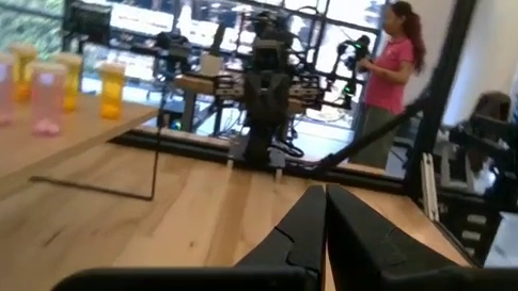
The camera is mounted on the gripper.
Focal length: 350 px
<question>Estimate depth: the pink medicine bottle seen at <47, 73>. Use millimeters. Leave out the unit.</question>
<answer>290</answer>
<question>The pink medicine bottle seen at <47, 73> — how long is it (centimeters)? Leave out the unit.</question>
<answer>6</answer>
